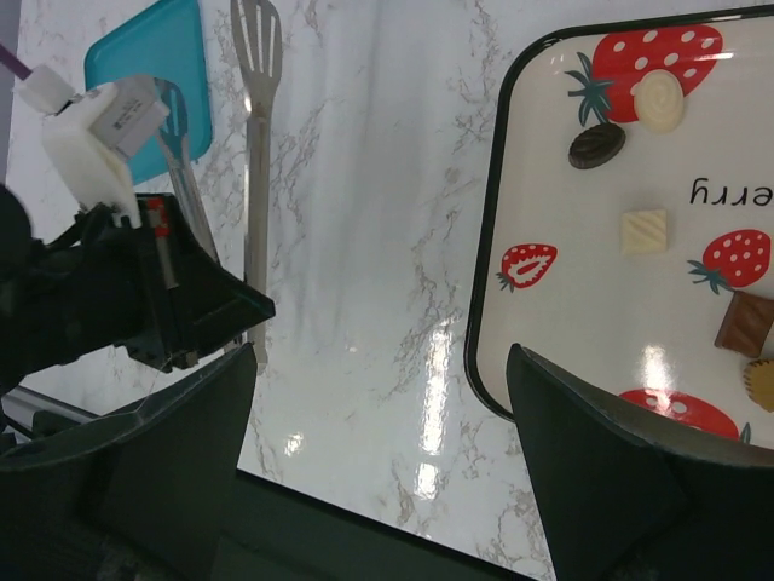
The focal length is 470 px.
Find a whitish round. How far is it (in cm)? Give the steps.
Position in the image: (659, 91)
Opposite edges: (659, 69), (659, 132)
Size in pixels = 132 - 69 = 63 px
Physical size ≈ 3.7 cm
Distance = focal length · physical size / size in pixels = 470 · 3.7 / 63 = 27.6 cm
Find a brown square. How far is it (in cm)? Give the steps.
Position in the image: (745, 327)
Opposite edges: (736, 352), (758, 296)
Size in pixels = √((758 - 736)² + (352 - 296)²) = 60 px
Physical size ≈ 3.3 cm
Distance = focal length · physical size / size in pixels = 470 · 3.3 / 60 = 25.9 cm
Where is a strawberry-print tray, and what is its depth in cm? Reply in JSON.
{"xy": [630, 323], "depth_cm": 30.2}
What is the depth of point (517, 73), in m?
0.327
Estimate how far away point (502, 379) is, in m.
0.336
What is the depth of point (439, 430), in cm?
36.2
